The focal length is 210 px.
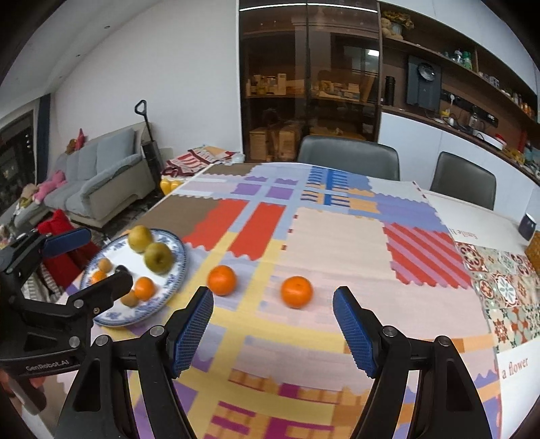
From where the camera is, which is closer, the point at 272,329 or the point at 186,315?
the point at 186,315

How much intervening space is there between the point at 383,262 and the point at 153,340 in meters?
0.34

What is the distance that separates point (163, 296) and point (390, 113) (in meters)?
1.20

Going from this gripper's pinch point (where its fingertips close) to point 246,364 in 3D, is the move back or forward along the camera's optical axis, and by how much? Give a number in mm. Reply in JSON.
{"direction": "forward", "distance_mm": 64}

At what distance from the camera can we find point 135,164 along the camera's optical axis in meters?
1.62

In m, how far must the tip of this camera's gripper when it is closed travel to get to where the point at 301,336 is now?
0.13

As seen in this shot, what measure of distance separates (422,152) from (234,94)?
4.528 feet

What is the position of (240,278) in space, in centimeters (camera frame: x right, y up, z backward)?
(-4.8, -6.6, -29.5)

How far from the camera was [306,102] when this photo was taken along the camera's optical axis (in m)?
1.03

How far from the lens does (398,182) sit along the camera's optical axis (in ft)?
1.99

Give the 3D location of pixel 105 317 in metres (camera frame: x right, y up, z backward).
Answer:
(-0.238, -0.119, -0.205)

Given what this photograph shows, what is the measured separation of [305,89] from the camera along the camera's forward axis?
38.82 inches

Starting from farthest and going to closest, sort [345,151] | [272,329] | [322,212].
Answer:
[345,151], [322,212], [272,329]

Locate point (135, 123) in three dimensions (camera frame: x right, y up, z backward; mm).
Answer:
(-1489, 1186, -1653)

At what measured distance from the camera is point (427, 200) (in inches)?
19.67

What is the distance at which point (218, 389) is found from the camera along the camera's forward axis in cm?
16.7

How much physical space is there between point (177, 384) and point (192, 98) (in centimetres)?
191.2

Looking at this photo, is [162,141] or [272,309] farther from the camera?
[162,141]

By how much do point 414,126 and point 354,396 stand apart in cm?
120.8

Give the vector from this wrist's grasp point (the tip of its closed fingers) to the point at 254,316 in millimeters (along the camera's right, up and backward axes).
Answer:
(-24, -68, -115)

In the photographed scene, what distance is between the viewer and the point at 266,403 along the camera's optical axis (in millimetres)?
157

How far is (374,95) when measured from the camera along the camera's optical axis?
0.90m

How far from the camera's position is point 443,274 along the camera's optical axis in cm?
27.7

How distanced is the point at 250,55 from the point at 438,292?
4.934 feet

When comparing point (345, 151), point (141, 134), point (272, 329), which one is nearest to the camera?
point (272, 329)

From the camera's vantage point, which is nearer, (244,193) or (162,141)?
(244,193)

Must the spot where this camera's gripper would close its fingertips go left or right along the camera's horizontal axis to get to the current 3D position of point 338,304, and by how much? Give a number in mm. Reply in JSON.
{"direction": "right", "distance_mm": 34}
